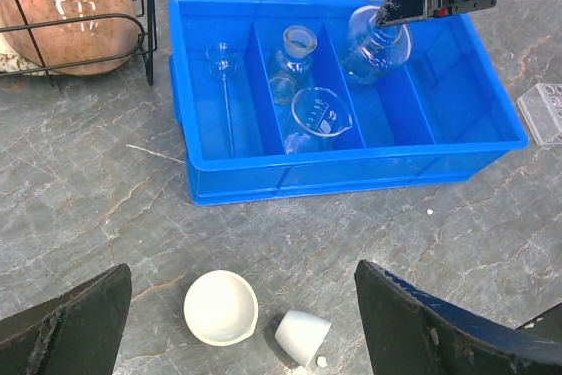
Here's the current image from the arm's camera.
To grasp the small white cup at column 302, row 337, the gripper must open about 3.8 centimeters.
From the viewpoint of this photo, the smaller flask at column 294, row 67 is 40.8 centimeters away.
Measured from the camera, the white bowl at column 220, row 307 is 35.0 centimeters away.
